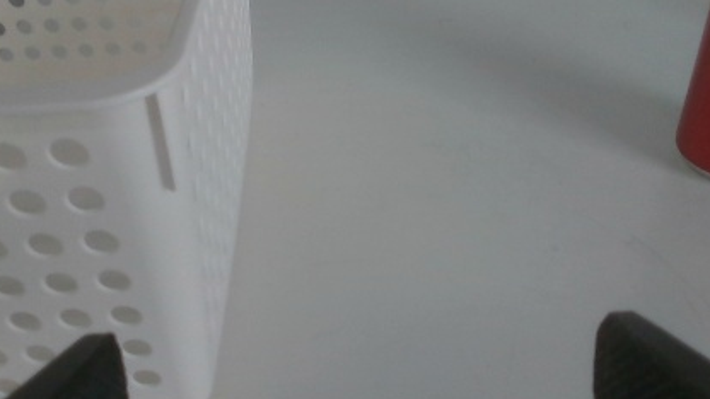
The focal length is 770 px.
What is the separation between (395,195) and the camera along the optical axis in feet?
1.221

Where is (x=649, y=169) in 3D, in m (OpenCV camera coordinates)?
(0.143, -0.015, 0.380)

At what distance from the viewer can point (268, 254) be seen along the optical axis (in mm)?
342

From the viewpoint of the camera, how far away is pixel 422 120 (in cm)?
42.6

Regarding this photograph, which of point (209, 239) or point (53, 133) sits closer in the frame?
point (53, 133)

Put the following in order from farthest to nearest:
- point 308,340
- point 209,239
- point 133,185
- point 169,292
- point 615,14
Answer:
point 615,14 → point 308,340 → point 209,239 → point 169,292 → point 133,185

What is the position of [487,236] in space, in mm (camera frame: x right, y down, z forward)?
(59, 16, 345)

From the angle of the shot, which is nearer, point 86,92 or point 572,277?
point 86,92

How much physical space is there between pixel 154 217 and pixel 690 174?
0.271m

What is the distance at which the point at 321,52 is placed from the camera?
49.8 centimetres

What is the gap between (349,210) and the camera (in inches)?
14.34

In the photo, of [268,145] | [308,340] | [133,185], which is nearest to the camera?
[133,185]

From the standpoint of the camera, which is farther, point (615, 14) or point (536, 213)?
point (615, 14)

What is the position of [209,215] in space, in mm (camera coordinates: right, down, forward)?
(-50, 6, 262)

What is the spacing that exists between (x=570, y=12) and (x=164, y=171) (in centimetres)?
39.6

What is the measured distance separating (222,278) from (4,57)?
22.8 cm

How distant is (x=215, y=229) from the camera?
27.9 centimetres

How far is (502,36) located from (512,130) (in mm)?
115

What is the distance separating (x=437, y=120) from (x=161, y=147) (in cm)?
24.6

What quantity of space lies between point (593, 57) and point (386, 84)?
0.128 meters

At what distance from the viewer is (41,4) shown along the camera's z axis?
0.422 meters

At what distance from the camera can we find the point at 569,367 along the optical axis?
284 mm

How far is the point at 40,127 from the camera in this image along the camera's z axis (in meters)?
0.185
